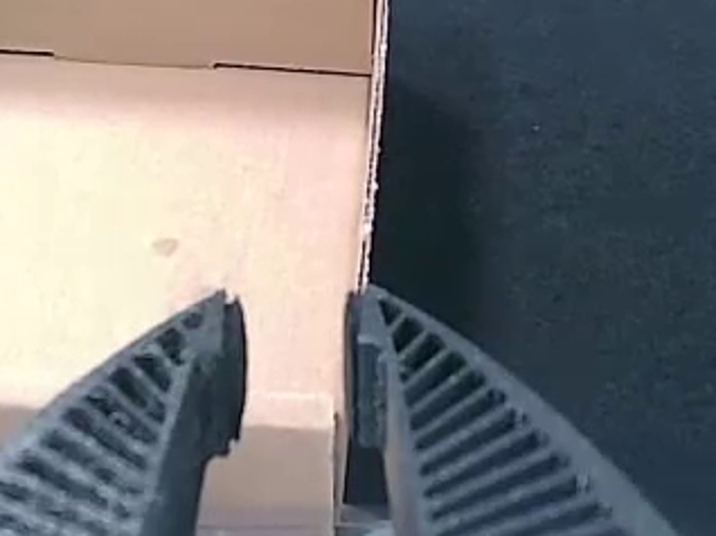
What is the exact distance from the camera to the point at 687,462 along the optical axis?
229mm

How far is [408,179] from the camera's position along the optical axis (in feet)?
0.937

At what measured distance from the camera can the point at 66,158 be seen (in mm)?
293

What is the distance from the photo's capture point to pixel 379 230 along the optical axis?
0.905 ft

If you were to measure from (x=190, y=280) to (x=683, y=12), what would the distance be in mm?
179

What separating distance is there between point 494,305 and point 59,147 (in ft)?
0.440

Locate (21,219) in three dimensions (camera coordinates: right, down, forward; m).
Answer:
(-0.092, -0.013, 0.279)

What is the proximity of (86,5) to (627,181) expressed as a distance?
167 mm

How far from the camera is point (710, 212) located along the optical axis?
27.5 centimetres

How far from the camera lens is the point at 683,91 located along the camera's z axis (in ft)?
0.988

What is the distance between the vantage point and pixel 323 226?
27.6cm

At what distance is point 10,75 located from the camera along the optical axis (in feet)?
1.029

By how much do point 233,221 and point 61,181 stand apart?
0.052 metres

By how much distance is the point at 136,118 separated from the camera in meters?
0.302

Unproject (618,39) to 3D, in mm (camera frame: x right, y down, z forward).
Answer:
(81, -71, 315)

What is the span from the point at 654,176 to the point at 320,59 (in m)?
0.104

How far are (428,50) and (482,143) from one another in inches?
1.64

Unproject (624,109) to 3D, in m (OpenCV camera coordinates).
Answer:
(0.078, -0.046, 0.298)
